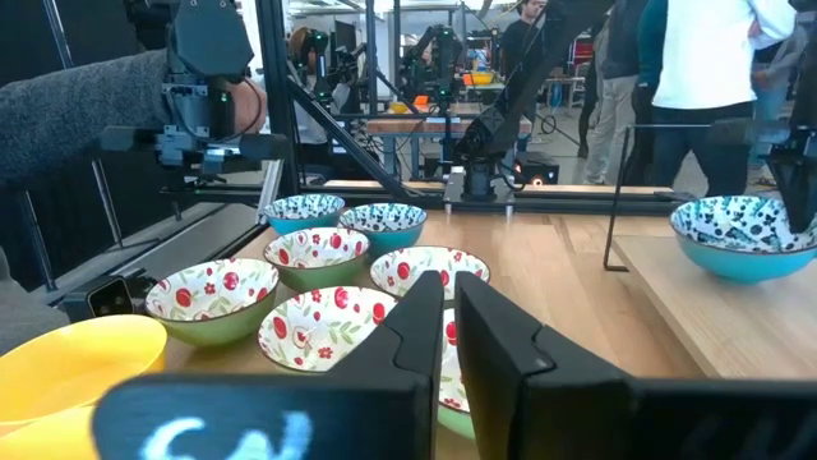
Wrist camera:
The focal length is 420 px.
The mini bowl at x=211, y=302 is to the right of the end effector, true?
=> no
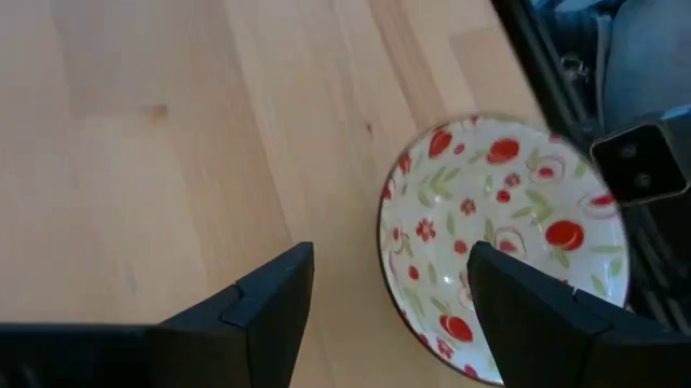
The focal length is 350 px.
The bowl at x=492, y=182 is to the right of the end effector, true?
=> yes
